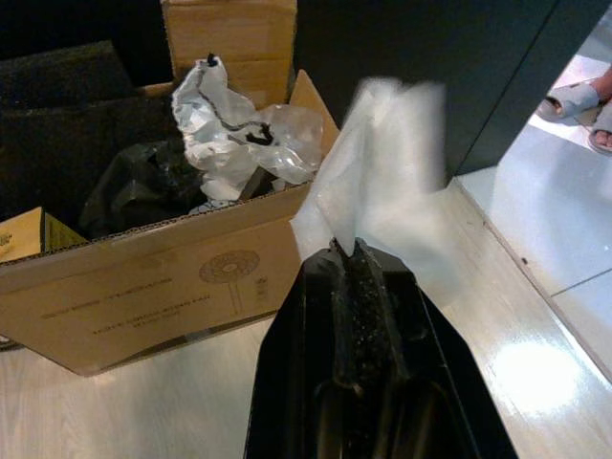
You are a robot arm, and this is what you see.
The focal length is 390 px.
[INFO] Euclidean distance the spot at column 265, row 28 to the black bag located at column 144, row 186 (cm): 23.8
[INFO] the black bag located at column 144, row 186 distance from viewpoint (cm): 46.0
[INFO] the spot at column 596, row 194 distance from viewpoint (cm): 90.3
[INFO] est. distance the spot at column 390, row 292 to the spot at column 596, row 194 (cm): 106.3
[INFO] 3D dist the spot at column 361, row 379 to the spot at column 395, row 241 (cm): 7.0
[INFO] distance camera to the spot at column 395, row 241 (cm): 12.7
[INFO] 3D distance between the spot at column 533, row 436 and the spot at column 73, row 303 (cm): 62.8
